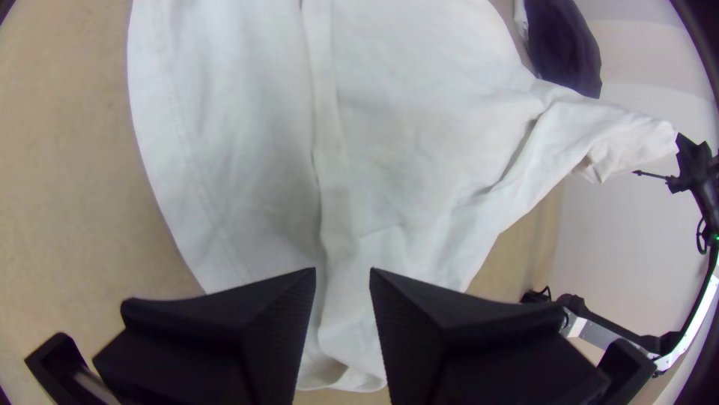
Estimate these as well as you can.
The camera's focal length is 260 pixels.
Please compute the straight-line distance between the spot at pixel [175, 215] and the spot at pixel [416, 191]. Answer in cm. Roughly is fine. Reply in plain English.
A string stretched from the spot at pixel [175, 215] to the spot at pixel [416, 191] would measure 15 centimeters.
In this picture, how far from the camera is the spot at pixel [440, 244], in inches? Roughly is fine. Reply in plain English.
The distance between the lens and the spot at pixel [440, 244] is 7 inches.
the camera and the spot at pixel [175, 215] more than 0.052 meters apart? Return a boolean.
true
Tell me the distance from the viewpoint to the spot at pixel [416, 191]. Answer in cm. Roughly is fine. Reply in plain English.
In this image, the depth of the spot at pixel [416, 191] is roughly 17 centimeters.
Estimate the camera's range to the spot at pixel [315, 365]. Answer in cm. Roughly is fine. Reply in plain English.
The camera is separated from the spot at pixel [315, 365] by 16 centimeters.
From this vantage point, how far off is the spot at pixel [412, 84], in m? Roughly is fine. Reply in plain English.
Seen from the camera, the spot at pixel [412, 84] lies at a depth of 0.16 meters.
